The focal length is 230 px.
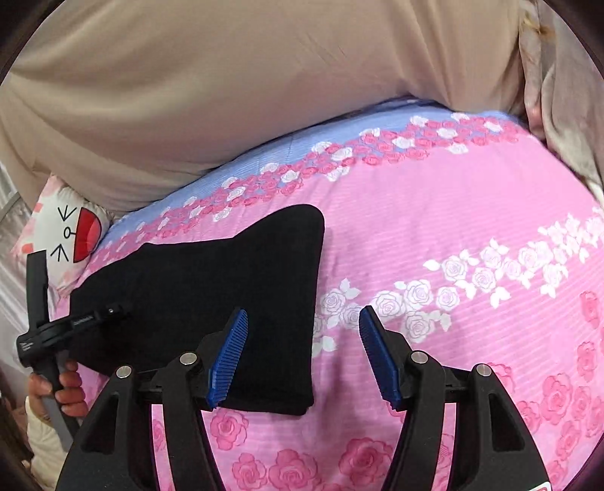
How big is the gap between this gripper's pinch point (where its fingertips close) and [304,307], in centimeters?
3.7

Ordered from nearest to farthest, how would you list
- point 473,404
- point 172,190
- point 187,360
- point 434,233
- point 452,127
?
point 473,404
point 187,360
point 434,233
point 452,127
point 172,190

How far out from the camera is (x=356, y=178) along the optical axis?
0.29 metres

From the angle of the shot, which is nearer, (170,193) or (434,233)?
(434,233)

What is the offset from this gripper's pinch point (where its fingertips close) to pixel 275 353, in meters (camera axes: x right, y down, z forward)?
(-0.020, 0.033, 0.021)

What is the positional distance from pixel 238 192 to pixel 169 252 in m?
0.16

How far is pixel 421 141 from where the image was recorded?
11.96 inches

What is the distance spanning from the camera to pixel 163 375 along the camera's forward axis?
0.06m

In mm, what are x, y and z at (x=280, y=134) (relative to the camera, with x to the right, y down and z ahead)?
(-47, -239, 424)

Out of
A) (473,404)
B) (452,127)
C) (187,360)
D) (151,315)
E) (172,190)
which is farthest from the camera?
(172,190)

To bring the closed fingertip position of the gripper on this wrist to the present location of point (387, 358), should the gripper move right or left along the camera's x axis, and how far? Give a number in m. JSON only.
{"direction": "right", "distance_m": 0.030}

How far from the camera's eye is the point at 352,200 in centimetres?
26.7

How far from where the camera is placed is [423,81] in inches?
11.84

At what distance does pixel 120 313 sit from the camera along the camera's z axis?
217 millimetres

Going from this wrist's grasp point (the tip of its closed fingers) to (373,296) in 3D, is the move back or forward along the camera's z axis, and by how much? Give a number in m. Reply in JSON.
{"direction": "forward", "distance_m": 0.050}

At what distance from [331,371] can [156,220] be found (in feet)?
1.69

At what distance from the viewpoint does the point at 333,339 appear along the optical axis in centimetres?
16.6

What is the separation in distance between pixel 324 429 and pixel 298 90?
43.5 centimetres

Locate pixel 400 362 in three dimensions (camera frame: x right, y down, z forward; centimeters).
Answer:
(3.6, 4.0, 7.4)

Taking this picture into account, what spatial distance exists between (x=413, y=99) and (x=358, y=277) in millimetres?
418

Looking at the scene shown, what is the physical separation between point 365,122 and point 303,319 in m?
0.39

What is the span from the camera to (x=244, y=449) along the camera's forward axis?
0.12 m

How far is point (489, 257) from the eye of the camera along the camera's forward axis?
156 mm

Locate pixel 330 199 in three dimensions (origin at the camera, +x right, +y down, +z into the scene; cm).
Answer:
(3.3, -6.7, 28.1)

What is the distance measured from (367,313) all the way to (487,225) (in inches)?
6.75

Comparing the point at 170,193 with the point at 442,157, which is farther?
the point at 170,193

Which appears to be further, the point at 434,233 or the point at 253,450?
the point at 434,233
